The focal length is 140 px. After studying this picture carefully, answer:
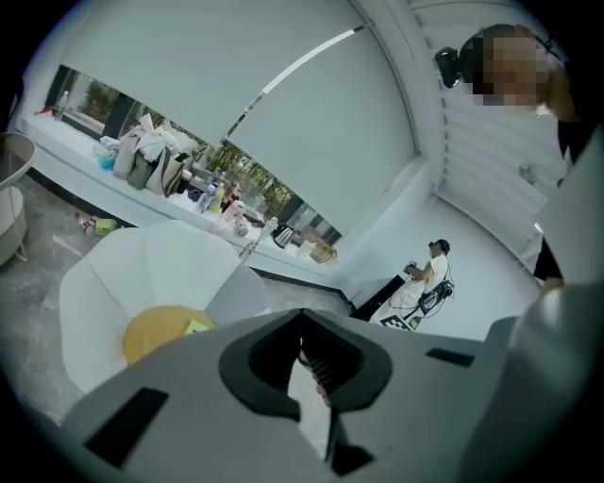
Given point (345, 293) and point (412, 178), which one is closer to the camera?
point (412, 178)

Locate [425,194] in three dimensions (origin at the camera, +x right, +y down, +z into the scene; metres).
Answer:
(2.124, -0.784, 1.927)

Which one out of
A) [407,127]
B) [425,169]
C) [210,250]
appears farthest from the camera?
[425,169]

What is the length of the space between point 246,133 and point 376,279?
8.955ft

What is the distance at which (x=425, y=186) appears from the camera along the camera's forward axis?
1.777 meters

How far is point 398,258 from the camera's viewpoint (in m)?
2.205

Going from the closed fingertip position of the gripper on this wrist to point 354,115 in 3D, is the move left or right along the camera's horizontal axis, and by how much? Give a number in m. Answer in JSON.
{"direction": "right", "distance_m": 0.455}

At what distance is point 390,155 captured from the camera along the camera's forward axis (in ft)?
4.521

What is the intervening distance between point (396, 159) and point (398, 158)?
4.7cm

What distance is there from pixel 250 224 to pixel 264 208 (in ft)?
1.291

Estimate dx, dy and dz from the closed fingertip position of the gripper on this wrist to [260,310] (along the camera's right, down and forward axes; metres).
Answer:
(-0.207, 0.297, 0.541)

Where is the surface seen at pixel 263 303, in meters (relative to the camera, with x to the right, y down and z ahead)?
(-0.191, 0.321, 0.679)

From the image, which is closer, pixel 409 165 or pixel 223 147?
pixel 223 147

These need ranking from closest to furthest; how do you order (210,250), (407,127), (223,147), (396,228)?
(210,250), (223,147), (407,127), (396,228)

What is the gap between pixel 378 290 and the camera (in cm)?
228.6

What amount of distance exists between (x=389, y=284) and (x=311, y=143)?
219.0 cm

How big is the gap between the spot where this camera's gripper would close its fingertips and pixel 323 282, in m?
2.110

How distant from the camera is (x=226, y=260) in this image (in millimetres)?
673

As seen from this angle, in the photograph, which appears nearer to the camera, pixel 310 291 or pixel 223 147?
pixel 223 147

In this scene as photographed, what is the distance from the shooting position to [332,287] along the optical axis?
7.836 feet

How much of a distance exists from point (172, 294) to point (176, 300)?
0.032m

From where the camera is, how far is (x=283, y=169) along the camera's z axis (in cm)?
105.4

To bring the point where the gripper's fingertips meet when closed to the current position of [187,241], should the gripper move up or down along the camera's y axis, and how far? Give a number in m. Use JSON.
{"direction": "up", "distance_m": 0.046}

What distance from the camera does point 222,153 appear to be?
109.9 cm

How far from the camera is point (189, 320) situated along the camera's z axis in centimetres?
47.1

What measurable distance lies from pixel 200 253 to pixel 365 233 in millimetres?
1767

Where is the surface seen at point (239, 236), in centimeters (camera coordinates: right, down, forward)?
(-46.0, -3.0, 100.8)
